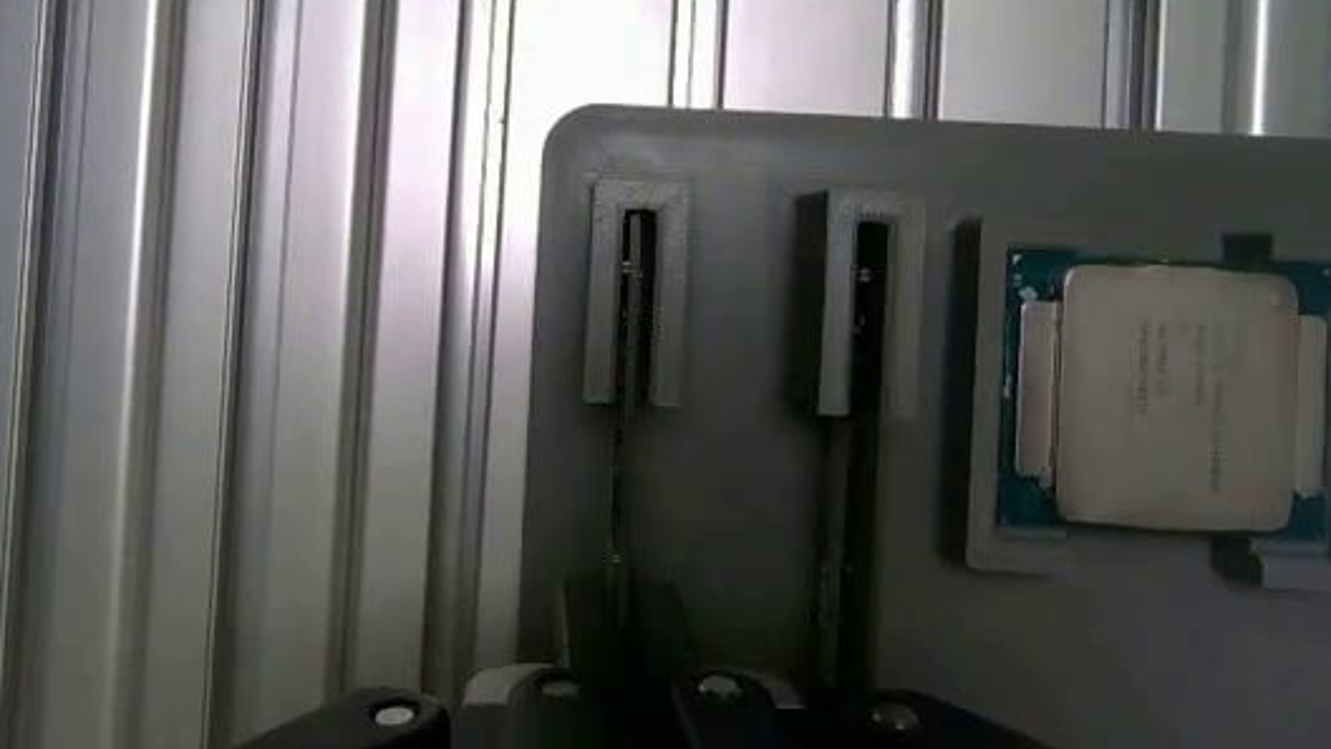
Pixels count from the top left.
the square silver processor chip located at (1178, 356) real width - 4 centimetres.
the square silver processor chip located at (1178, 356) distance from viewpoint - 16 centimetres.
